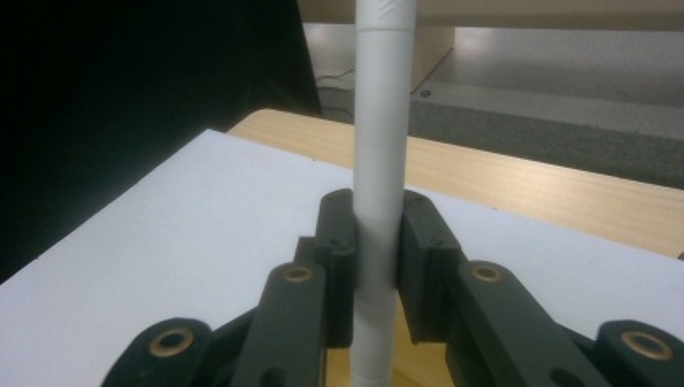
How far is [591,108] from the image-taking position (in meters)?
1.433

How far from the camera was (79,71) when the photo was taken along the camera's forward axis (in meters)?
0.661

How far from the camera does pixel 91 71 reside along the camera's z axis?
67.8 cm

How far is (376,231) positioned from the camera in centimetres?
9.1

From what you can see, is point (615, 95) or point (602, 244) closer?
point (602, 244)

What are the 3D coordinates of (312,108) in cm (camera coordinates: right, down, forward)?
(-11.8, -35.8, 145.5)

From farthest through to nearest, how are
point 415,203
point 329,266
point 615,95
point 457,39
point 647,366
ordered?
point 457,39 → point 615,95 → point 415,203 → point 329,266 → point 647,366

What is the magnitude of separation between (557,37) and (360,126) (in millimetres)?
2329

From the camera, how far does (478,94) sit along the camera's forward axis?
5.445 ft

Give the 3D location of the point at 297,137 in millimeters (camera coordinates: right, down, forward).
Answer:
(-58, -77, 474)

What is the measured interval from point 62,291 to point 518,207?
1.427 feet

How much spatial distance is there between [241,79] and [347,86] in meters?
0.968

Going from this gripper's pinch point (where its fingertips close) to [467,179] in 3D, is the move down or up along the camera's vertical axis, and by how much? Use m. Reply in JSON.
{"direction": "up", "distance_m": 0.024}

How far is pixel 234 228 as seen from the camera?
0.344 m

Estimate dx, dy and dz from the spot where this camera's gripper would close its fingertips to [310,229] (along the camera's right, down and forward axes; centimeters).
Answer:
(-3.7, 2.4, 21.2)

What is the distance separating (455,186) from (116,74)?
0.731m

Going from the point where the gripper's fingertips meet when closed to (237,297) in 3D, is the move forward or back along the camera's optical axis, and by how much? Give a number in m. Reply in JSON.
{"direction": "forward", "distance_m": 0.174}

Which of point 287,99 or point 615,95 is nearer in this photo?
point 287,99

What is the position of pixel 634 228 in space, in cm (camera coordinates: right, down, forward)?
(24.1, 2.7, 28.4)

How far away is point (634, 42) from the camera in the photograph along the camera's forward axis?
172.7cm

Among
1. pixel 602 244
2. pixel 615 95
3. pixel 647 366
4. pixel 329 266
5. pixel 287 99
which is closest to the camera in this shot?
pixel 647 366

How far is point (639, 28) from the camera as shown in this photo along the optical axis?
3.768 ft

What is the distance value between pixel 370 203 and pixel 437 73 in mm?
1965

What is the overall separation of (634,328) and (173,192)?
425 millimetres

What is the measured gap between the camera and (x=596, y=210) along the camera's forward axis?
0.304 metres

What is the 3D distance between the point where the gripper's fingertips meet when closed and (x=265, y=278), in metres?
0.207
